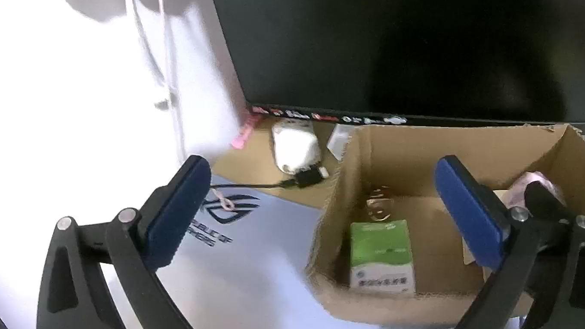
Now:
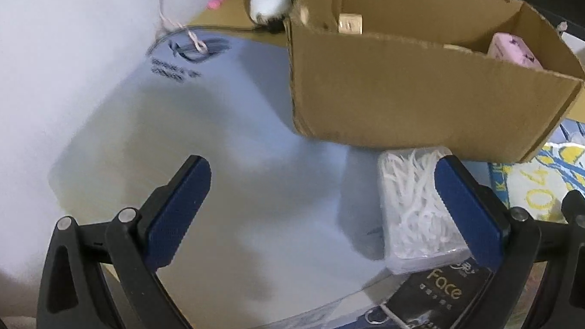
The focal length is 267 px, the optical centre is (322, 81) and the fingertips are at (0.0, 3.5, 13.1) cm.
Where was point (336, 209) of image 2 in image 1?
out of view
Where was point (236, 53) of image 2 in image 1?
[265, 212]
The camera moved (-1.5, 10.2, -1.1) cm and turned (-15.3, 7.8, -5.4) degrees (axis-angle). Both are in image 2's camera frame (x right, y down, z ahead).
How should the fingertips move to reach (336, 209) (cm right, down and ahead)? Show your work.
Match in image 1: out of view, so can't triangulate
Depth ≈ 17.6 cm
Right of the camera ≈ 1.0 cm
Down from the camera ≈ 9.2 cm
From the fingertips = (right, down, depth) - fingertips = (1.0, 9.2, 17.6) - (0.0, 3.5, 13.1) = (1.0, 5.7, 4.5) cm
Is that point where the fingertips would close? no
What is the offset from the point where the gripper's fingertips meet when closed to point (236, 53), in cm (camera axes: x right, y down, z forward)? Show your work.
Match in image 1: (265, 212)
Lens distortion: too large to triangulate
Depth ≈ 30.6 cm
Right of the camera ≈ -10.3 cm
Down from the camera ≈ -3.3 cm
From the fingertips = (right, down, depth) - fingertips = (-10.3, -3.3, 30.6) - (0.0, 3.5, 13.1) = (-10.3, -6.8, 17.5) cm
Is that point where the fingertips would close? no
